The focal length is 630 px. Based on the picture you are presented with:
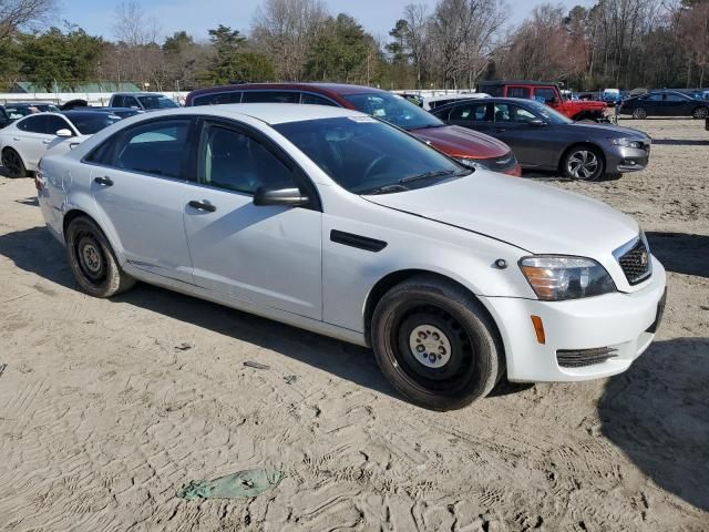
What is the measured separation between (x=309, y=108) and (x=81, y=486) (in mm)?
3011

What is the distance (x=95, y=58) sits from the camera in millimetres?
56938

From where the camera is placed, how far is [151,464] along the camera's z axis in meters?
3.09

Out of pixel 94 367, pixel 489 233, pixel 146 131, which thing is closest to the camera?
pixel 489 233

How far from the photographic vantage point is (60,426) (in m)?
3.46

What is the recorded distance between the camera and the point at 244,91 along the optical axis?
9.48m

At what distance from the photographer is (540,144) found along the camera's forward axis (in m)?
11.5

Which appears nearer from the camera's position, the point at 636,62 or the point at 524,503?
the point at 524,503

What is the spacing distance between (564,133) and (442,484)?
957cm

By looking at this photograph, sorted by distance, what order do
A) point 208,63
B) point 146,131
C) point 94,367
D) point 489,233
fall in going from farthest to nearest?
point 208,63, point 146,131, point 94,367, point 489,233

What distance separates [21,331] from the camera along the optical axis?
4.78 metres

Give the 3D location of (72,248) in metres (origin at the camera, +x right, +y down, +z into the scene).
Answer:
(-2.44, -0.15, 5.45)

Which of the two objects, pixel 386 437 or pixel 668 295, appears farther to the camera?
pixel 668 295

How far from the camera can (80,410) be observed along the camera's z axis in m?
3.61

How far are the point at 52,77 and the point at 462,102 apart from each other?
49.3 meters

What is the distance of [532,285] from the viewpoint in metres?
3.14

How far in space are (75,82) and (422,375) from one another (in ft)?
191

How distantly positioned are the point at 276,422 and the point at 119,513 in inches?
37.1

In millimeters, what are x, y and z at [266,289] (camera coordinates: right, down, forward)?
(-562, 152, 4023)

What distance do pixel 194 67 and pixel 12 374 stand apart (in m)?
75.2

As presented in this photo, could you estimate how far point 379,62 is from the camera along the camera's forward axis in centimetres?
6806

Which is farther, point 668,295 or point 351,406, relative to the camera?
point 668,295

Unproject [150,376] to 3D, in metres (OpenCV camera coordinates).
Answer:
(-1.30, 0.70, 4.01)
